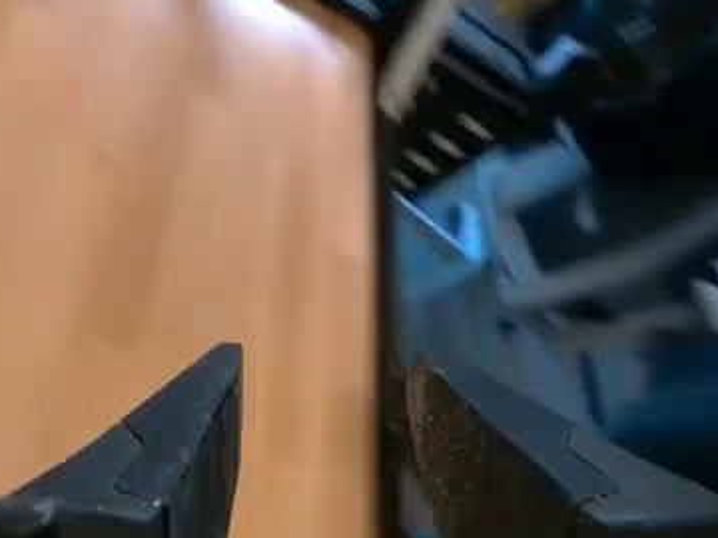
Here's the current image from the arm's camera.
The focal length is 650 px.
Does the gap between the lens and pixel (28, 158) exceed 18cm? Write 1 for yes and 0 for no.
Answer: 1
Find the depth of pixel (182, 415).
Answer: 7.5cm
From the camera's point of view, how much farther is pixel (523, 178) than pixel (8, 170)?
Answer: 116.5cm
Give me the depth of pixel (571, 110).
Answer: 82.6cm
